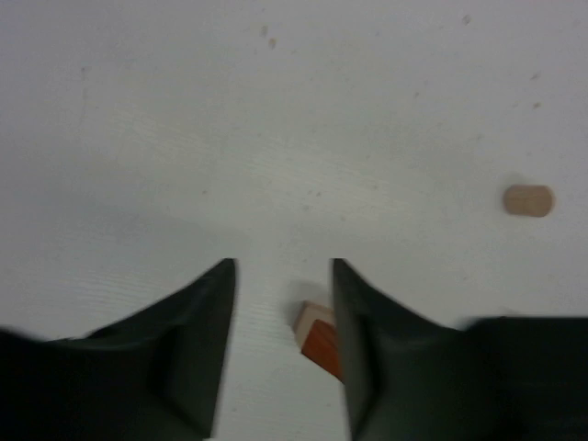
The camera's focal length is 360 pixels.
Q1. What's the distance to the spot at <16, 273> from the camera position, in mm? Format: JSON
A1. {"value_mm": 266}

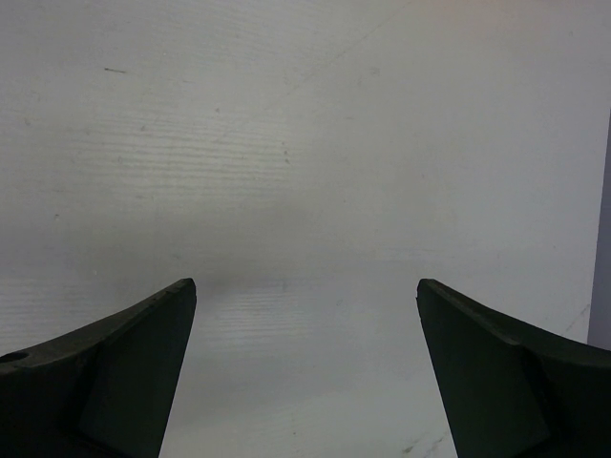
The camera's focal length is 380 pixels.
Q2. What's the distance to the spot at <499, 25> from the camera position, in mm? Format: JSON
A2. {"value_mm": 269}

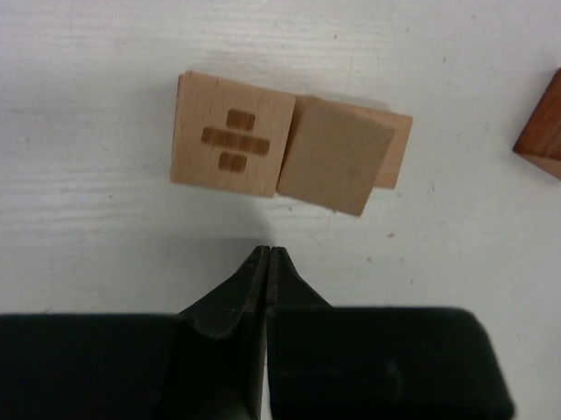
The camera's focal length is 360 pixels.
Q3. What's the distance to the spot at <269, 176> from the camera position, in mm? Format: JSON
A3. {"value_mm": 105}

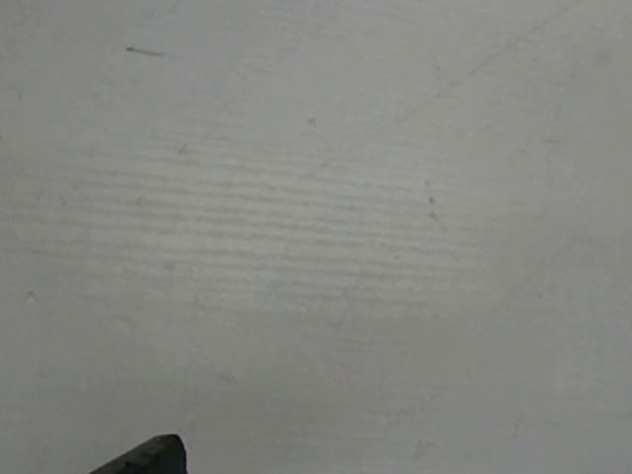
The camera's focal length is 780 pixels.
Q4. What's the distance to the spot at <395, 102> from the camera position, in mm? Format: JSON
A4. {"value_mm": 248}

